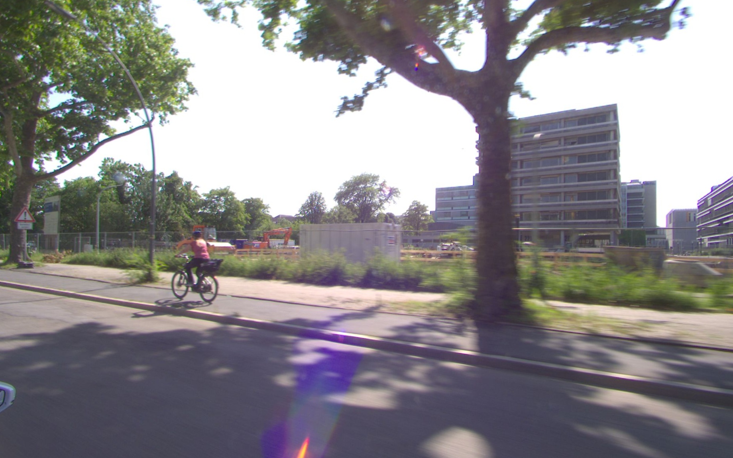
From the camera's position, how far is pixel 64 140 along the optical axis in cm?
2178

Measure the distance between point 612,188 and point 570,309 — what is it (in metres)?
78.9

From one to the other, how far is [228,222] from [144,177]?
13.3 metres

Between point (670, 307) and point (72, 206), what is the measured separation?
58.2 meters

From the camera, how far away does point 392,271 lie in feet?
43.3

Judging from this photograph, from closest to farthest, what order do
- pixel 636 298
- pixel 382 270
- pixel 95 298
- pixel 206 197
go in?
pixel 636 298
pixel 95 298
pixel 382 270
pixel 206 197

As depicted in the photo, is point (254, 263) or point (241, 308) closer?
point (241, 308)

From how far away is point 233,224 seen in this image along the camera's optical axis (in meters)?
61.7

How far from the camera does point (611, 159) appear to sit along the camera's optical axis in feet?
248

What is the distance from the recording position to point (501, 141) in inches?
314

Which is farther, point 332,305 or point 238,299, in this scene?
point 238,299

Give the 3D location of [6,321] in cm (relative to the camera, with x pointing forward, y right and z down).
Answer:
(712, -665, 165)

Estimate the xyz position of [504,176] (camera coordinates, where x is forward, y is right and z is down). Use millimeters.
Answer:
(7923, 2763, -1014)

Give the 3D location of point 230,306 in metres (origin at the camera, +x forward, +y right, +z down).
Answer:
(9.06, -3.18, 1.74)

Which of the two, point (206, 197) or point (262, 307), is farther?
point (206, 197)

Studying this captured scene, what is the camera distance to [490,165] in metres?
7.99

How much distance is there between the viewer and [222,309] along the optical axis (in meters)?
8.60

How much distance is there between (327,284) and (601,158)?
8089cm

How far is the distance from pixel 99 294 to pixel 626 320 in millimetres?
12714

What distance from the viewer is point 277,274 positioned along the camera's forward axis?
15.0 meters

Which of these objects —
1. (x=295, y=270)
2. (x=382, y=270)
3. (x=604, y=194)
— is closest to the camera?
(x=382, y=270)

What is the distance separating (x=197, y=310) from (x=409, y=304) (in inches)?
187

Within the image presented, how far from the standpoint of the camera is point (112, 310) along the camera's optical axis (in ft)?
28.8
